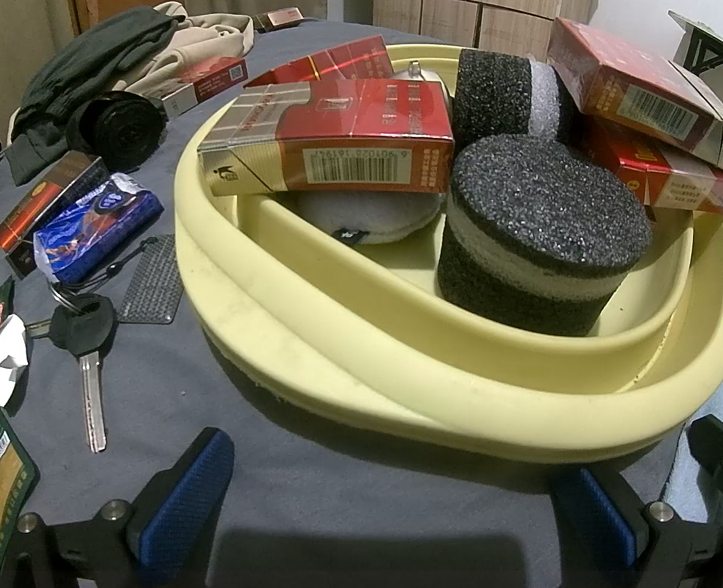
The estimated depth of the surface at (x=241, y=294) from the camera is 0.099 m.
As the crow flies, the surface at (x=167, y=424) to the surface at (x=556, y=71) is 0.205 m.
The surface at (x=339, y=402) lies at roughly 0.080 m from the camera.
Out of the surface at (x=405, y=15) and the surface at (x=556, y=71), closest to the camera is the surface at (x=556, y=71).
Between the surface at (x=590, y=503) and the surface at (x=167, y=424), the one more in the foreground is the surface at (x=590, y=503).
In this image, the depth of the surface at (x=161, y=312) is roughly 0.137 m.
